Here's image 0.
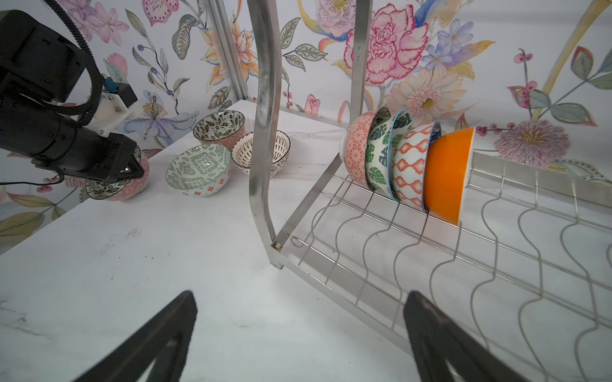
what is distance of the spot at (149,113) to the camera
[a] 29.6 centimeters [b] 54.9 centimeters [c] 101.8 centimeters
[b]
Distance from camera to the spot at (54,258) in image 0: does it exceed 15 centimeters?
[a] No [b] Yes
[b]
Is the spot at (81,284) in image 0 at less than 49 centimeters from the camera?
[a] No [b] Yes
[b]
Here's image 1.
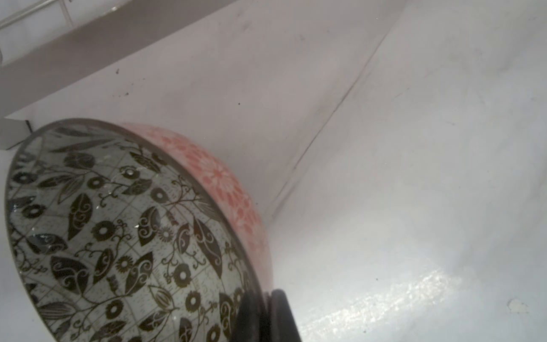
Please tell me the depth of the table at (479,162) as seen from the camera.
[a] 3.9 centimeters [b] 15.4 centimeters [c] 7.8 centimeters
[b]
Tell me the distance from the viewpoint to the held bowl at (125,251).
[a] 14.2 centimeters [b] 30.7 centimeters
[a]
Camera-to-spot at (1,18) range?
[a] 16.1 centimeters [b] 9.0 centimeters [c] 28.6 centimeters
[a]
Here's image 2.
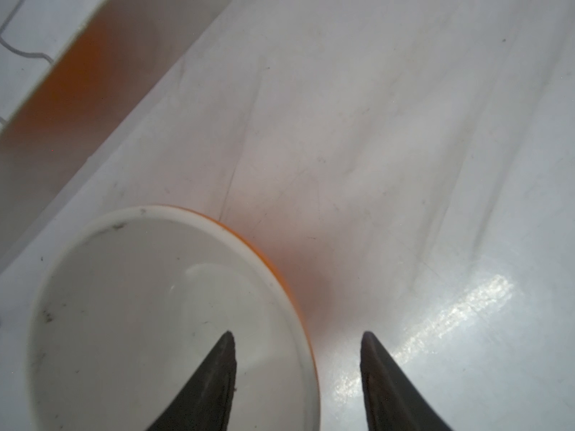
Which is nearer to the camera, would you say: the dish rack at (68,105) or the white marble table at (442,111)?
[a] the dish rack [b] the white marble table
[a]
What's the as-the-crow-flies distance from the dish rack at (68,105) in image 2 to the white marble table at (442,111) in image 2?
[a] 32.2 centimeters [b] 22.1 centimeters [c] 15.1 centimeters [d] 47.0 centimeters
[c]
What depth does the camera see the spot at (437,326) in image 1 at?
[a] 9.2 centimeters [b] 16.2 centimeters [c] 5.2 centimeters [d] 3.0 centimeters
[b]
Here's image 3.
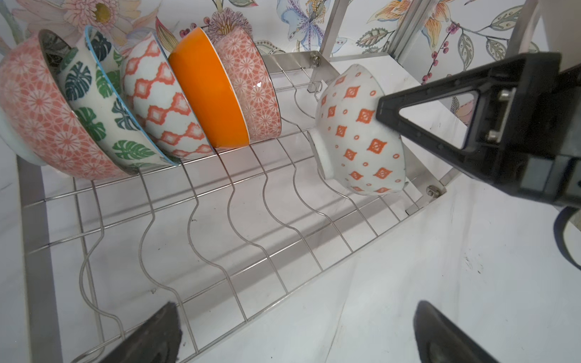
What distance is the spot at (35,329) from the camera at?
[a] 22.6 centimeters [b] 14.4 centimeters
[b]
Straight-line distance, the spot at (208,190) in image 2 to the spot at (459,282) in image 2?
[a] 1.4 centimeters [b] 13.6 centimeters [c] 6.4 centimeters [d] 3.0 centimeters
[b]
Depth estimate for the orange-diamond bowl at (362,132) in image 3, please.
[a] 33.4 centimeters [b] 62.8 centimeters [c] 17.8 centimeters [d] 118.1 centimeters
[c]
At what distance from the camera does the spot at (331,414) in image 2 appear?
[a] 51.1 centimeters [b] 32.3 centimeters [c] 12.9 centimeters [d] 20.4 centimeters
[c]
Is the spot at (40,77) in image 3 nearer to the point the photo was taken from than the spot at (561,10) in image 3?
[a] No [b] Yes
[a]
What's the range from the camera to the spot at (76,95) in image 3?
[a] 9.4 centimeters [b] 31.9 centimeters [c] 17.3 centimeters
[c]
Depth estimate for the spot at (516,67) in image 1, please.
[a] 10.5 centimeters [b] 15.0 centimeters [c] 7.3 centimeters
[b]
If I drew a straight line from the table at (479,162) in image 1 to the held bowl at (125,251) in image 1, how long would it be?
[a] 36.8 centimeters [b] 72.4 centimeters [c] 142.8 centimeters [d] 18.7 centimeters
[d]
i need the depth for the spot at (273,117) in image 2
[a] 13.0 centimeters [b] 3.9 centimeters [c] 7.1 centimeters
[a]
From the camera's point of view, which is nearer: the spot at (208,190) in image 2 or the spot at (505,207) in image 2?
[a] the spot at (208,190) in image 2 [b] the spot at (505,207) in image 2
[b]
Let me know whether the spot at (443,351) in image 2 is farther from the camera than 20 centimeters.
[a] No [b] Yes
[a]
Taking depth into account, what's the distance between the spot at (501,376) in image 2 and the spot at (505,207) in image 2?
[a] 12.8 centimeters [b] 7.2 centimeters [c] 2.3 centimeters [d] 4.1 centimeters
[b]
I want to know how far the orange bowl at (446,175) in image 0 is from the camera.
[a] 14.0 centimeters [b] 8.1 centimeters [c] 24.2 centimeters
[c]
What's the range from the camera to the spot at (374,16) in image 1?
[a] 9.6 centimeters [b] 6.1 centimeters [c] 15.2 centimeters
[c]
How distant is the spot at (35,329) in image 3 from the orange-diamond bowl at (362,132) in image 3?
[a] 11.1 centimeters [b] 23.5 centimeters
[b]
